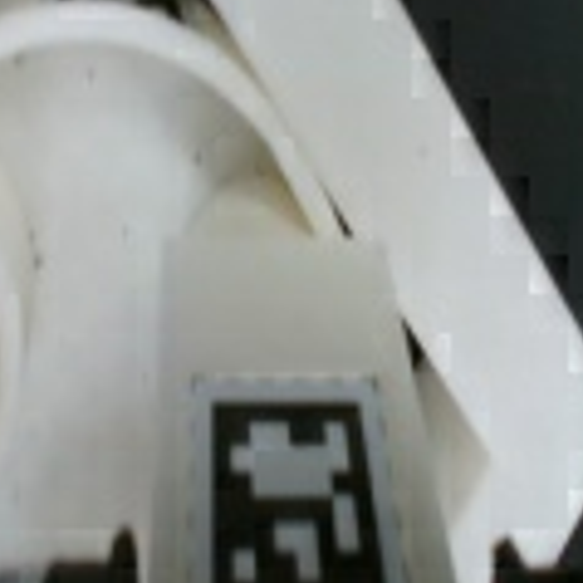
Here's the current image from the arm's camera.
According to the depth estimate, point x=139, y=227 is 14.4 centimetres from the camera.
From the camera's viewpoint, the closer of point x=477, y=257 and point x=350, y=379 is point x=350, y=379.
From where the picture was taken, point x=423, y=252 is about 13.3 centimetres away.
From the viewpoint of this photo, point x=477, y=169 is 13.2 centimetres away.
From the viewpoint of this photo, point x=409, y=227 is 13.1 centimetres away.
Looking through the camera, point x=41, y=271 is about 14.2 centimetres away.
